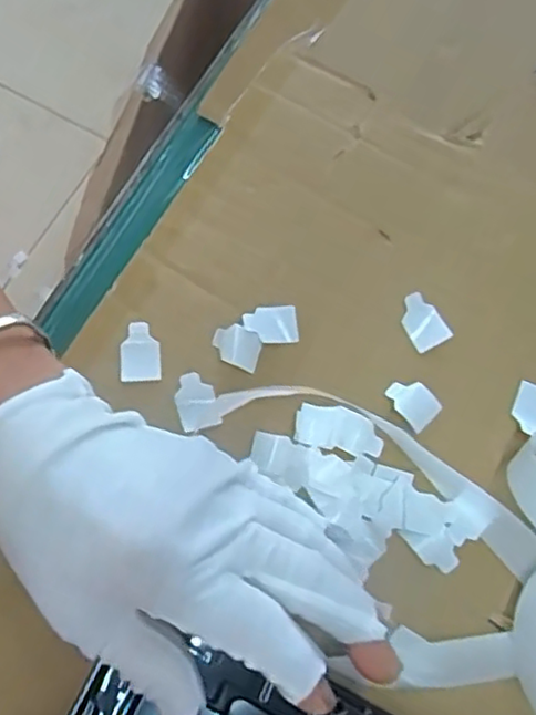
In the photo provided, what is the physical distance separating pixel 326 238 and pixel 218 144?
0.072 m

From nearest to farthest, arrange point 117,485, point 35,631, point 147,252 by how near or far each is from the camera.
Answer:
point 117,485
point 35,631
point 147,252

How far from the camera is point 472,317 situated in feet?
1.133

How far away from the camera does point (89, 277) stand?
13.51 inches

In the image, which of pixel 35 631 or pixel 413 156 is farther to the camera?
pixel 413 156

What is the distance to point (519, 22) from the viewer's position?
392 millimetres

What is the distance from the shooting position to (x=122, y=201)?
35.5 cm

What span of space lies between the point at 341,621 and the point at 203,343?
138 millimetres

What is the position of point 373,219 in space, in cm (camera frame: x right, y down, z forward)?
(5.2, -6.8, 35.5)

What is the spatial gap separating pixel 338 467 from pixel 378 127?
17.4cm

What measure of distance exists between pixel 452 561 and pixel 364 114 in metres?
0.221

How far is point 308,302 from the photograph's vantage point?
1.136 ft

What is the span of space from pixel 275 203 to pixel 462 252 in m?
0.095

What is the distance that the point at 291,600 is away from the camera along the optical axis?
0.819 feet

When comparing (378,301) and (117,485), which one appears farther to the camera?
(378,301)

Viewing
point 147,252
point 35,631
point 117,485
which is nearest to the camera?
point 117,485

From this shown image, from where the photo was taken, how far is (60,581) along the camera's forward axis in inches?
9.71

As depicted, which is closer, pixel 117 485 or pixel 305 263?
pixel 117 485

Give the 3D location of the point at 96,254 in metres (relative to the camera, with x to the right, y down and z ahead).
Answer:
(-0.084, -0.051, 0.347)

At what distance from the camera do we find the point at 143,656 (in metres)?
0.252

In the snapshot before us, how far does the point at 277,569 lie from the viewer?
251 mm

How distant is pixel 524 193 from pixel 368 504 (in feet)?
0.576

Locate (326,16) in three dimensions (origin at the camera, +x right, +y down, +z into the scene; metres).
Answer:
(0.032, -0.187, 0.385)
